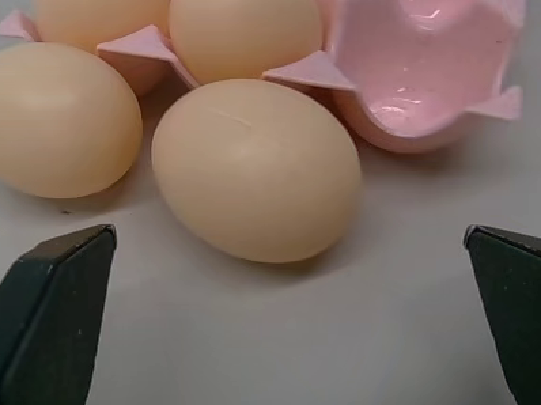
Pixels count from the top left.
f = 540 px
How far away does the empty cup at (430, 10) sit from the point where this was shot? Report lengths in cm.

~18 cm

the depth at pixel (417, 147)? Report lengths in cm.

~14 cm

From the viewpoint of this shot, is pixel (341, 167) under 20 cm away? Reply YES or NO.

YES

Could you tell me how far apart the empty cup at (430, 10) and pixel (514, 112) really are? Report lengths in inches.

~3 in

